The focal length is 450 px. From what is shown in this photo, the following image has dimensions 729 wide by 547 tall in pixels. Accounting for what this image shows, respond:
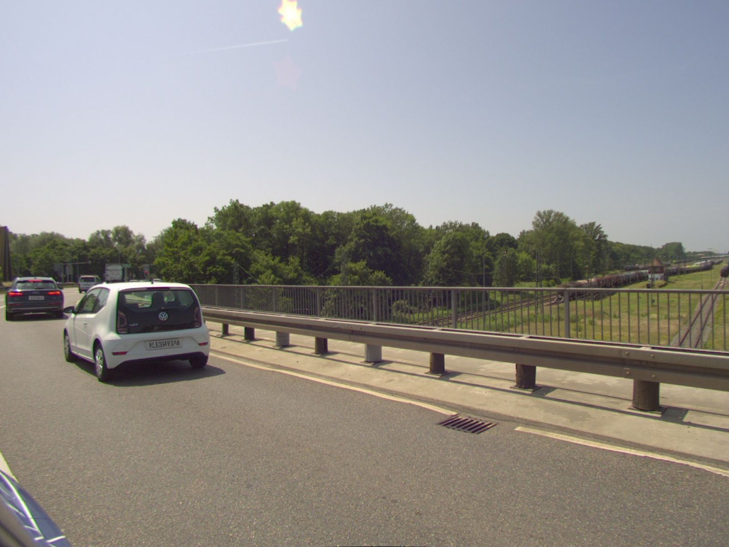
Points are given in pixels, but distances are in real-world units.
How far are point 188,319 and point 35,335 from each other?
10133mm

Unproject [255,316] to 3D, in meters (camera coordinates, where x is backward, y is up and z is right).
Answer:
(-9.25, -0.85, -2.20)

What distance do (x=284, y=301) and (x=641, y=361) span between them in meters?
41.5

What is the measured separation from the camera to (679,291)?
6570 mm

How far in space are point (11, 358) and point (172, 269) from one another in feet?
208

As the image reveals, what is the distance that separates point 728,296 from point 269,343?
8.08 meters

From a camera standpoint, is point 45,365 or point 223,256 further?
point 223,256

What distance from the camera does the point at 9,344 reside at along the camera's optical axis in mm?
11474

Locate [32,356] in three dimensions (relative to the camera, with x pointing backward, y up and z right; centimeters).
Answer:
(-952, -164, -677)

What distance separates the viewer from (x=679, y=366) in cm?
4171

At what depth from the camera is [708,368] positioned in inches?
1566

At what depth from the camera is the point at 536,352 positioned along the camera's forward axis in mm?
48556

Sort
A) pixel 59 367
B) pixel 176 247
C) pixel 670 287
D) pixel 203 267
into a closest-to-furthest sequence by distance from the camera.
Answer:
pixel 670 287 → pixel 59 367 → pixel 203 267 → pixel 176 247

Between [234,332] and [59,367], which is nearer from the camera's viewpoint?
[234,332]

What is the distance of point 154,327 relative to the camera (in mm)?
6090

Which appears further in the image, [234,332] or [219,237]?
[219,237]

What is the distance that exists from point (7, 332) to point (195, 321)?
470 inches

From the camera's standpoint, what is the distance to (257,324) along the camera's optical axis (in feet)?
30.2

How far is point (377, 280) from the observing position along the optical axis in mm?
79214

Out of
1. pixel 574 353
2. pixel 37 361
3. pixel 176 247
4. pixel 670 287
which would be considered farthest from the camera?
pixel 176 247

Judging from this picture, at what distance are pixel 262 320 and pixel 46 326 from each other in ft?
38.0

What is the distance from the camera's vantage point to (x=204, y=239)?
79.1 metres

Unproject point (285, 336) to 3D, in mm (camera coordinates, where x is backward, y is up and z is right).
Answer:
(-9187, -1228, -1583)
